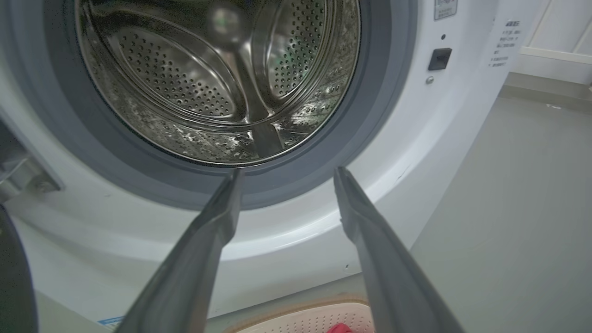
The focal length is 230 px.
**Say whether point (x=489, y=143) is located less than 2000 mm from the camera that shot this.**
Yep

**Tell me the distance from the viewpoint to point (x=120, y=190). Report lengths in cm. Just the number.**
23.9

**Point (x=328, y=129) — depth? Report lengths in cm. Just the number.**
33.0

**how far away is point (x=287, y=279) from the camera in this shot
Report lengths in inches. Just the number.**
17.0

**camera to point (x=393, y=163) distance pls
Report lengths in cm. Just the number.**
32.1

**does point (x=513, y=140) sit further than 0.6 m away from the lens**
Yep

